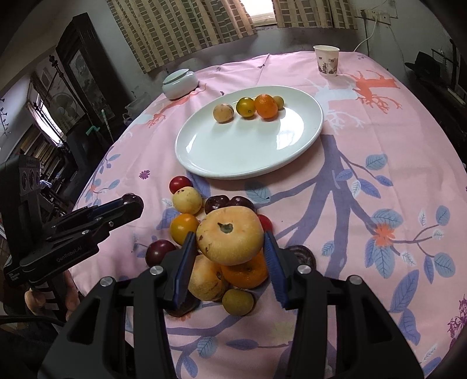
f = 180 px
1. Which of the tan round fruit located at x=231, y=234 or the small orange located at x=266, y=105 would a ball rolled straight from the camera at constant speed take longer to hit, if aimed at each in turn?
the small orange
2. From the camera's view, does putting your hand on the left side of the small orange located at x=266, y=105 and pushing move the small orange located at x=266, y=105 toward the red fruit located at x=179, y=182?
no
